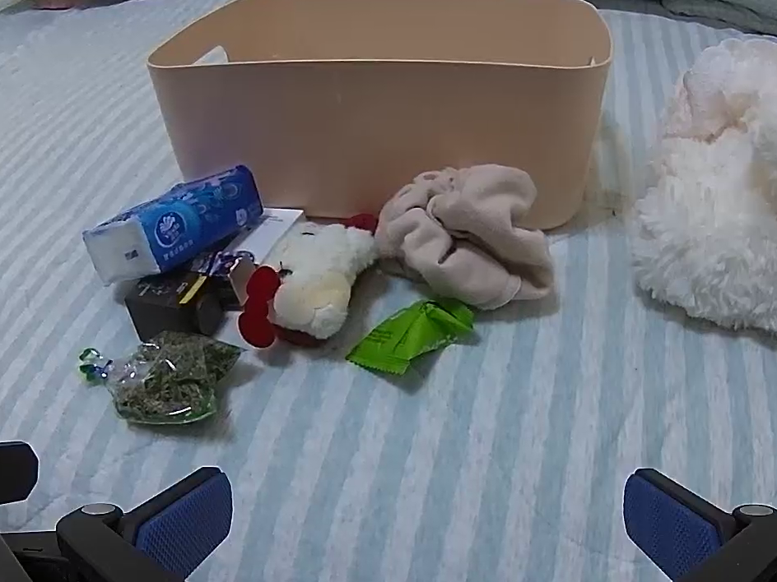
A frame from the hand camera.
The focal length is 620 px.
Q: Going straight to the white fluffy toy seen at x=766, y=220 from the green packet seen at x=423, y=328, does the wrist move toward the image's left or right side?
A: right
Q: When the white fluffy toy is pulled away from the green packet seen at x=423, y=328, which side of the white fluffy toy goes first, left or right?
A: right
